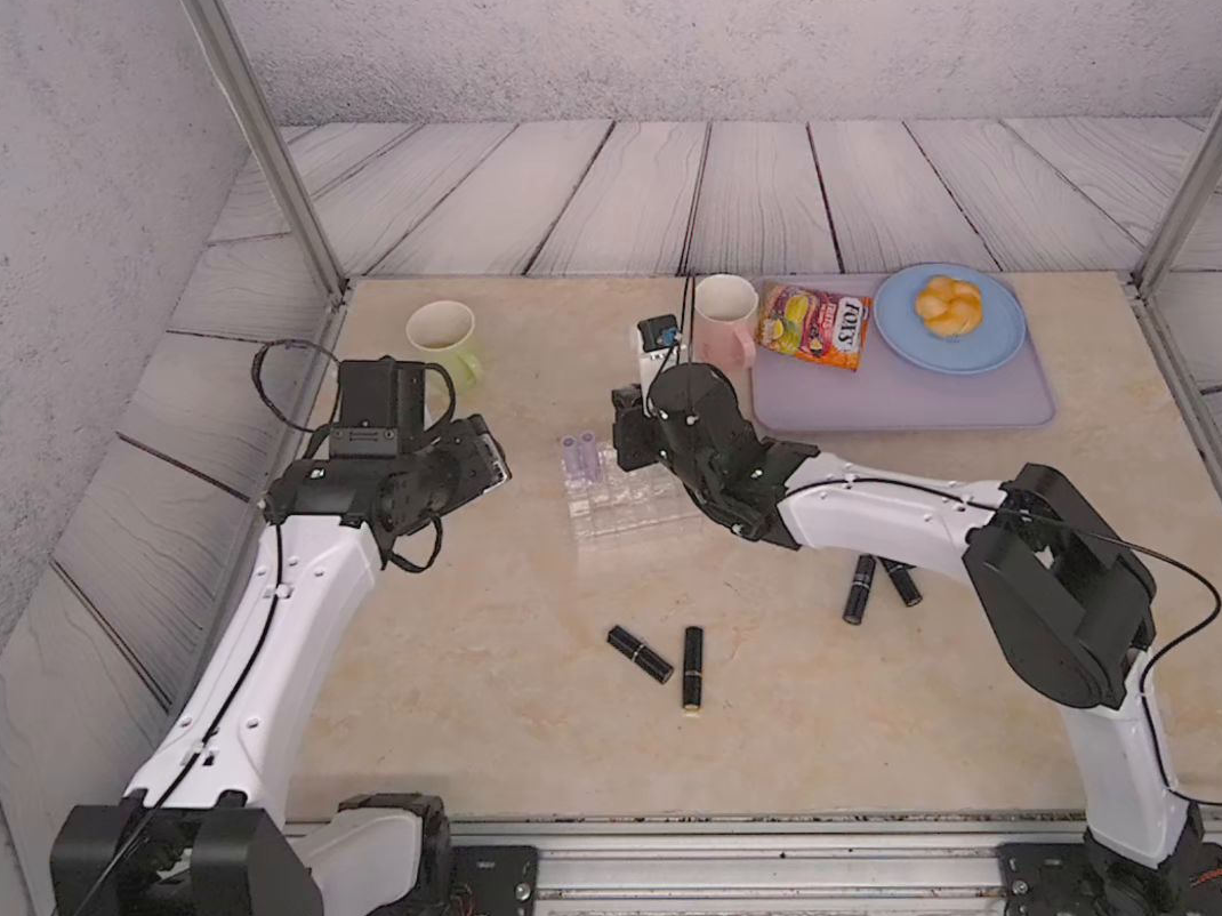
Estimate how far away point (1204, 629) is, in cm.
50.8
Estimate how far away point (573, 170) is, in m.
1.127
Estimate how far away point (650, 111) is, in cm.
107.1
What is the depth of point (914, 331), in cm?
115.3
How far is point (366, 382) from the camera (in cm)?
62.7
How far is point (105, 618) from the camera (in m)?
0.793
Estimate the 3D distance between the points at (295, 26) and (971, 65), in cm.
78.3
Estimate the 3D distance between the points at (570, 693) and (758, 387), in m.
0.433
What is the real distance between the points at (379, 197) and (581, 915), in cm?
87.6
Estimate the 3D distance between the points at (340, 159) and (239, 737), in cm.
84.8
